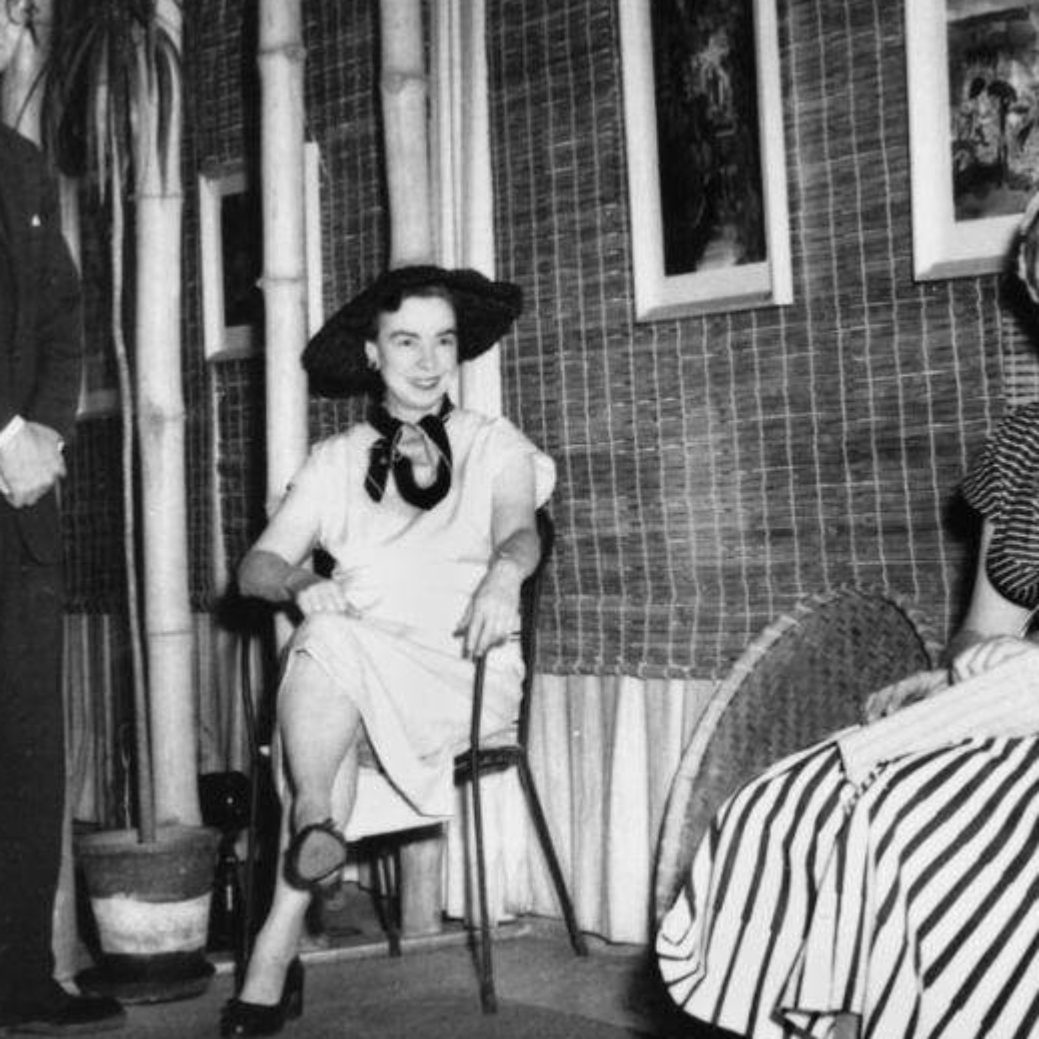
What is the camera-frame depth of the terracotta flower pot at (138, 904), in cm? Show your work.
Edge pixels: (163, 824), (162, 1003)
True size parallel to the image plane ≈ 34.5 cm
Size in the image = sqrt((163 - 162)^2 + (1003 - 824)^2) = 179 px
Focal length ≈ 1940 px
Depth = focal length * true size / size in the image = 1940 * 34.5 / 179 = 373.9 cm
